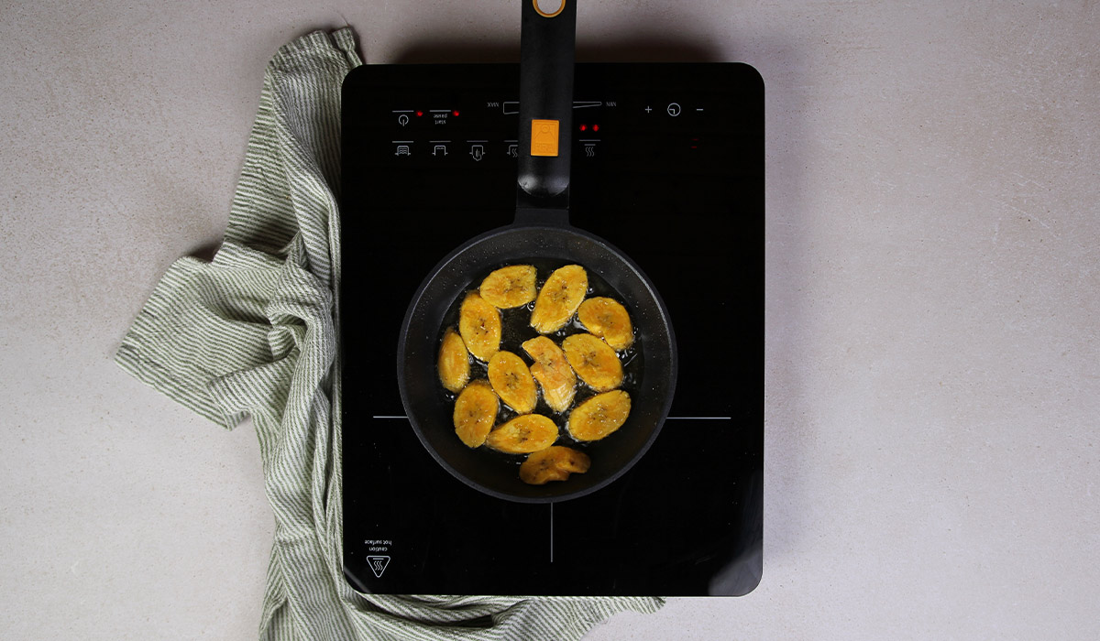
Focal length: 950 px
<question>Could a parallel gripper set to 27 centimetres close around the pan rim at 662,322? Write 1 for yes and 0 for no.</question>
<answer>1</answer>
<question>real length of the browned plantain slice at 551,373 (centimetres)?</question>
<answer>The longest visible dimension of the browned plantain slice at 551,373 is 5.3 centimetres.</answer>
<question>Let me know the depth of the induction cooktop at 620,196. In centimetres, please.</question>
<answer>In this image, the depth of the induction cooktop at 620,196 is roughly 64.8 centimetres.</answer>
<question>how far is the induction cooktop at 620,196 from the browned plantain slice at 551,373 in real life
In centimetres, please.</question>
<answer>Measured in 3D, the distance from the browned plantain slice at 551,373 to the induction cooktop at 620,196 is 12.9 centimetres.</answer>
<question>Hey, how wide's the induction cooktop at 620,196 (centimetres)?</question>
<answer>The width across the induction cooktop at 620,196 works out to 28.5 centimetres.</answer>
